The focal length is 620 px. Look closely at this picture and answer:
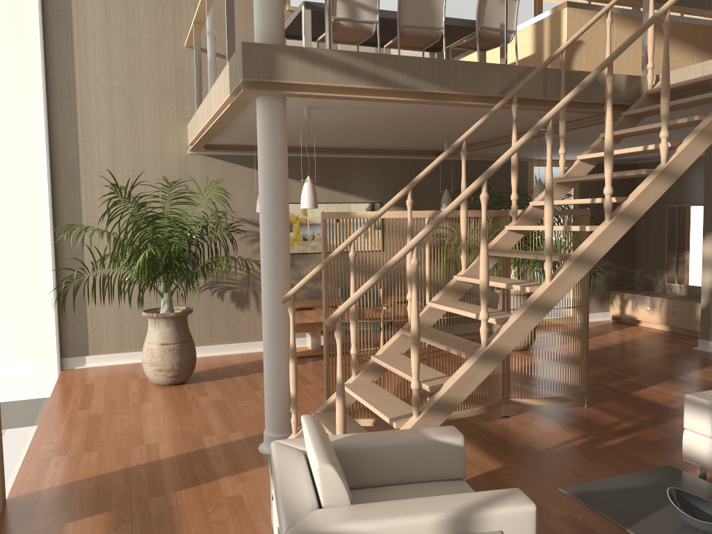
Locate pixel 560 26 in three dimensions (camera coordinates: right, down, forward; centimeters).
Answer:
(198, -232, 596)

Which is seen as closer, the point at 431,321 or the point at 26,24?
the point at 431,321

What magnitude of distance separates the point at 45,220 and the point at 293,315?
348cm

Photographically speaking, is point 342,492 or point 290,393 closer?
point 342,492

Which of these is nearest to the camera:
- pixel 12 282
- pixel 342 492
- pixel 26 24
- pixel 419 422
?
pixel 342 492

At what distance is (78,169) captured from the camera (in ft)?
22.0

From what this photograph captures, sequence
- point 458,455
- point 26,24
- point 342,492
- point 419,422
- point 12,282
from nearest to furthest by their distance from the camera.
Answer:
1. point 342,492
2. point 458,455
3. point 419,422
4. point 12,282
5. point 26,24

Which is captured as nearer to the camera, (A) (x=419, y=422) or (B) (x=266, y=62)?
(A) (x=419, y=422)

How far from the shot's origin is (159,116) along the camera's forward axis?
6964 mm

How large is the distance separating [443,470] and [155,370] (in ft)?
12.5

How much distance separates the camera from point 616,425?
4.68 metres

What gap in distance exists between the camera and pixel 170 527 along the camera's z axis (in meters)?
3.21

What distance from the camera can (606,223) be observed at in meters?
3.62

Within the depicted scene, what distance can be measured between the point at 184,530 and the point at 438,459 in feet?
4.58

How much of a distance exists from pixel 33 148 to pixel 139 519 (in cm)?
360

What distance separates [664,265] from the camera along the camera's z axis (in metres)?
9.01

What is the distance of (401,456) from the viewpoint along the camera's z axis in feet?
9.17

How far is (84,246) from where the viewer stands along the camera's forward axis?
678 centimetres

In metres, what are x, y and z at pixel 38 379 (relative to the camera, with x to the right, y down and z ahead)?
(-2.65, 0.94, 5.14)

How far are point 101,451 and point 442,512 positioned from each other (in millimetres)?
3046

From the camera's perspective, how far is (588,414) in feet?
16.2

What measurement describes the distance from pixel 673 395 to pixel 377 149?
14.3 feet

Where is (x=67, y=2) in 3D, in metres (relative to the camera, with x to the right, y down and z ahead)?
(-3.08, -2.82, 6.56)
